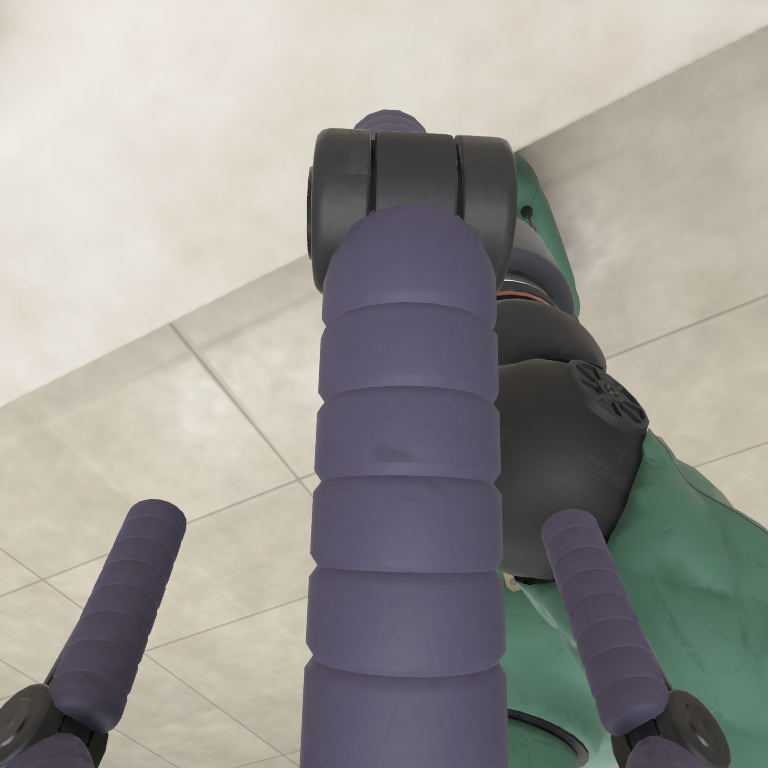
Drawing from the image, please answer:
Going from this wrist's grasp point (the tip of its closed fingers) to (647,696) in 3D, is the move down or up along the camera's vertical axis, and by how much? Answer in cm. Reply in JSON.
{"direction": "down", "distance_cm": 4.7}

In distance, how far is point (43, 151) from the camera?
57.3 centimetres

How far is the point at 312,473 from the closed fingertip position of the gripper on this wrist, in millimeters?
2001

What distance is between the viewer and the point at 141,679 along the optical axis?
2856mm

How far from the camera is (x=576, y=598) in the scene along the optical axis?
128mm

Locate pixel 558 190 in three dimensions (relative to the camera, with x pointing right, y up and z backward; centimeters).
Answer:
(44.8, 49.7, -153.1)

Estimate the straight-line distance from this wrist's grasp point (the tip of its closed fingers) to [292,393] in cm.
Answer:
178.1

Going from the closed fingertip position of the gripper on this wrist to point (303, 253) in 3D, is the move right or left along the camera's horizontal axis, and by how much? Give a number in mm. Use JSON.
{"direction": "left", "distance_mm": 84}

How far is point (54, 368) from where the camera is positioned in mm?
718

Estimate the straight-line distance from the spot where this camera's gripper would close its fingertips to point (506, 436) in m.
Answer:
0.066

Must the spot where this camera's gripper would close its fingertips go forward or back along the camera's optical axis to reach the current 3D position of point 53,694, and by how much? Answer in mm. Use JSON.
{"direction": "back", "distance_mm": 27}

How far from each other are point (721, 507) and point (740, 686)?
4.9 centimetres

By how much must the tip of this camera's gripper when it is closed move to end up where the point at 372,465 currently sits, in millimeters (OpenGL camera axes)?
(2, 4, 92)

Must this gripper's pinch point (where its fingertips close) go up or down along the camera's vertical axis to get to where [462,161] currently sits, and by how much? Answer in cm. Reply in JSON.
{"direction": "up", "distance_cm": 2.7}

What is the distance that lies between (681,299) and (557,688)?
1.427 meters

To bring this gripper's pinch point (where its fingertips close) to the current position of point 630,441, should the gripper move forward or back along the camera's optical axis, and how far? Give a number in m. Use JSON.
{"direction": "forward", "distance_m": 0.053}

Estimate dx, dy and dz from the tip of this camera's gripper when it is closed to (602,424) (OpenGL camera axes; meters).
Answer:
(0.069, -0.003, -0.051)

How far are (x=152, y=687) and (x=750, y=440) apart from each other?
2838 mm

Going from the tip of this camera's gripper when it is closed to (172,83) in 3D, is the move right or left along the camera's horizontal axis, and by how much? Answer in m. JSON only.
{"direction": "left", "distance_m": 0.189}

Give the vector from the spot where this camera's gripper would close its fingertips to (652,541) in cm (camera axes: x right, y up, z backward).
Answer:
(7.9, -3.5, -3.8)
